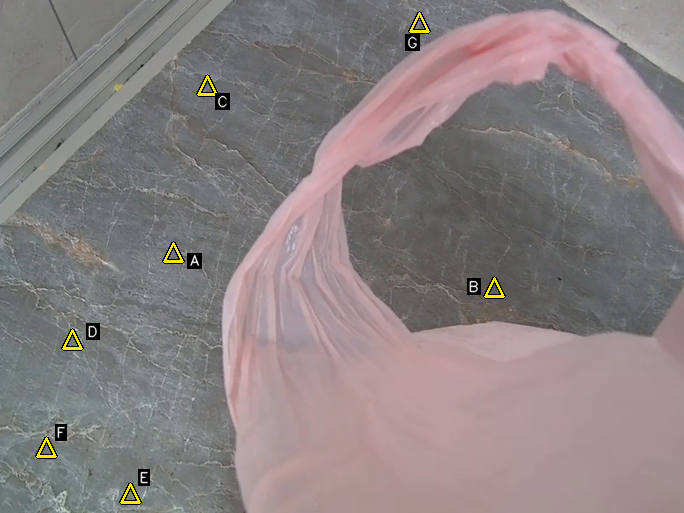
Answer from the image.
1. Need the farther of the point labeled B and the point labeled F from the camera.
point labeled B
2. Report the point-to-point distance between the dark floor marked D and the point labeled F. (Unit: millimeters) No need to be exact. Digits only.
52
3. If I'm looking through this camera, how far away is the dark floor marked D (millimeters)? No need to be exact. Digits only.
204
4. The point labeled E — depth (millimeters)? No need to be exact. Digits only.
190
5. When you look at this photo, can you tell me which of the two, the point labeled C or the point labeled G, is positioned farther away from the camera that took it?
point labeled G
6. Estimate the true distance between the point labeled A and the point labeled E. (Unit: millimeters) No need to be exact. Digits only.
123
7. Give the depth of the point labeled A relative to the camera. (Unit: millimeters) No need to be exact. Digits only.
233
